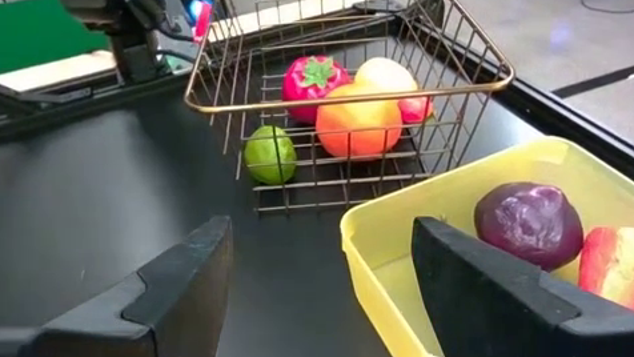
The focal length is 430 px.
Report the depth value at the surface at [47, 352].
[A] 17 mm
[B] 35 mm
[B] 35 mm
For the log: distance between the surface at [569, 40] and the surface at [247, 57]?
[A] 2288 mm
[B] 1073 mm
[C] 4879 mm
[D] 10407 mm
[A] 2288 mm
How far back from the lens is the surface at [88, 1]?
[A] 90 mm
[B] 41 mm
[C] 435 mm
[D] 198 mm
[C] 435 mm
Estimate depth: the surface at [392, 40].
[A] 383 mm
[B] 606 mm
[B] 606 mm
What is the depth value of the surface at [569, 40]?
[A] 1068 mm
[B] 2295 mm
[B] 2295 mm
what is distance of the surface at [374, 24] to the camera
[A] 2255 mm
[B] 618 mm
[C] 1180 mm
[B] 618 mm
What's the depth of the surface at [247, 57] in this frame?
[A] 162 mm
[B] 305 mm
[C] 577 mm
[C] 577 mm
